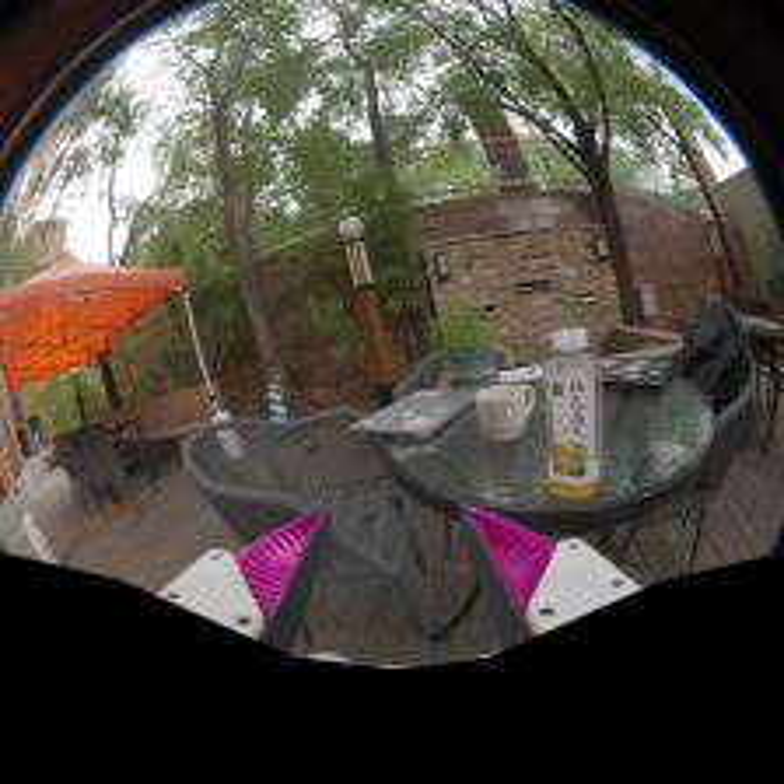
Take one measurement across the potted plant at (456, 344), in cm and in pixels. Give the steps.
Physical size ≈ 17.7 cm
Edges: (435, 344), (495, 344)
Apparent size = 495 − 435 = 60 px
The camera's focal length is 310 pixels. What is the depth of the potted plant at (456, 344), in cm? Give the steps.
Depth = focal length × physical size ÷ apparent size = 310 × 17.7 ÷ 60 = 91.5 cm
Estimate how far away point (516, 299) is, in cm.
320.9
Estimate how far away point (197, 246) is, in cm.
300.4
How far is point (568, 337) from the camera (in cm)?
27.5
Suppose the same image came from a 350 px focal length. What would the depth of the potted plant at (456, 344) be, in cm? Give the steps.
Depth = focal length × physical size ÷ apparent size = 350 × 17.7 ÷ 60 = 103.2 cm
